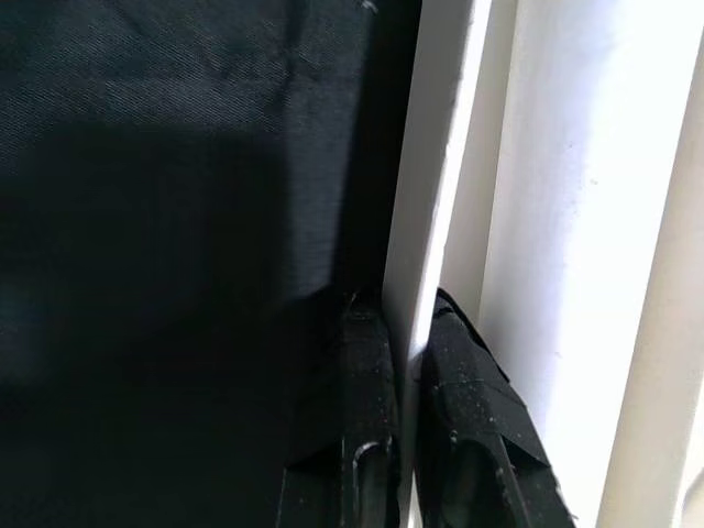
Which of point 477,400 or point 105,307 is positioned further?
point 105,307

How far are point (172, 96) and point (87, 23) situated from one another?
0.02 m

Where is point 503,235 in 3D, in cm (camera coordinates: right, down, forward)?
(3.1, -0.5, 9.2)

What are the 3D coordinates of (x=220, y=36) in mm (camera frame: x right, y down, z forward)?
(-27, -45, 90)

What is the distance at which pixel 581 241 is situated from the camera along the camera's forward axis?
8.7 centimetres

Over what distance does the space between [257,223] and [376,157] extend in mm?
30

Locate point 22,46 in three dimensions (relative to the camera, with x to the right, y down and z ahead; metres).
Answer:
(-0.062, -0.040, 0.084)

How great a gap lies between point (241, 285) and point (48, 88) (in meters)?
0.05

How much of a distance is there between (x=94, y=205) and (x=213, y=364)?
1.66 inches

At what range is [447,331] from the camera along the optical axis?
7.4 cm

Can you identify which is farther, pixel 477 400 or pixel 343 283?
pixel 343 283

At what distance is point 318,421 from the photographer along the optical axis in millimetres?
62

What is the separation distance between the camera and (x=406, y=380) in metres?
0.07

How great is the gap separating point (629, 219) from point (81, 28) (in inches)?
4.49

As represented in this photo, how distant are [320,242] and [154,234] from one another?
3.5 centimetres

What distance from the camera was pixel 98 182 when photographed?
9.0 centimetres

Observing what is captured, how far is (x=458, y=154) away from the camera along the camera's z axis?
0.223ft

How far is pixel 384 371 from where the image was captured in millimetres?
67

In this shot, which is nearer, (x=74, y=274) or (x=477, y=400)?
(x=477, y=400)

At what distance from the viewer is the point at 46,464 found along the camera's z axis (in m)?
0.10

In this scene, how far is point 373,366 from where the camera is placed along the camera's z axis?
0.221 feet
